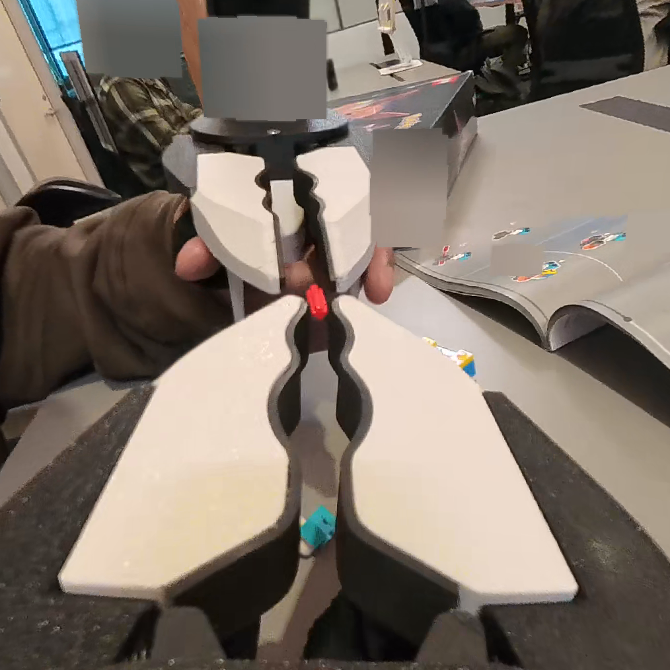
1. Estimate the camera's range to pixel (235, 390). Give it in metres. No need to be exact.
0.09 metres
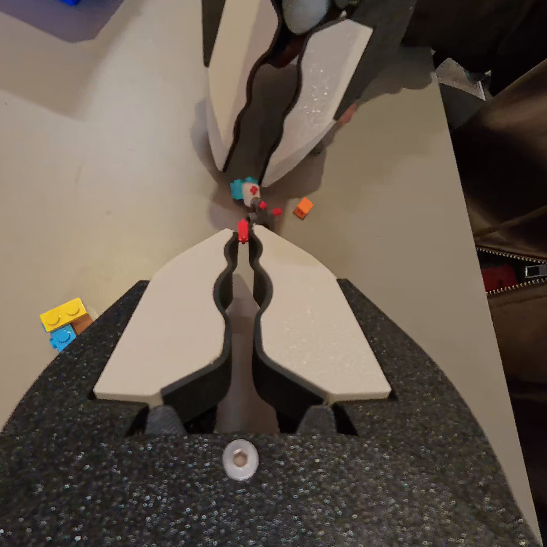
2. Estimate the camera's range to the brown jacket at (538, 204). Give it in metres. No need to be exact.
0.25 metres
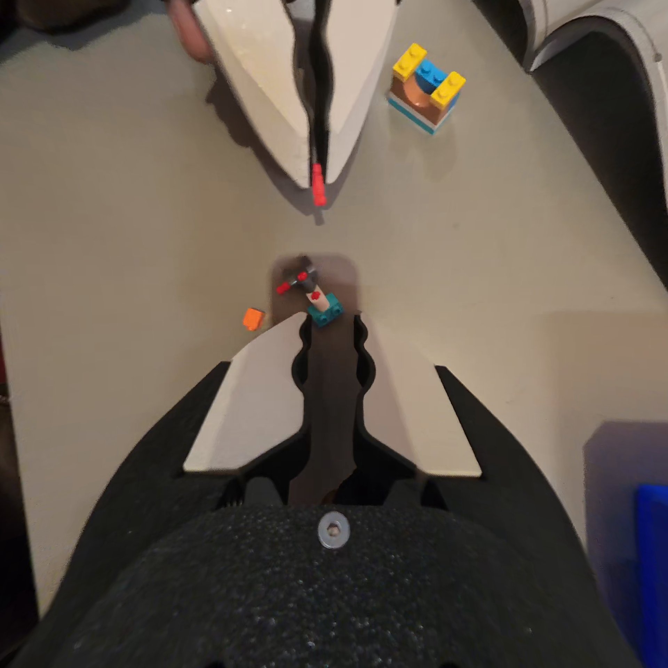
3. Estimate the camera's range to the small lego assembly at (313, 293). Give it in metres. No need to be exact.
0.14 metres
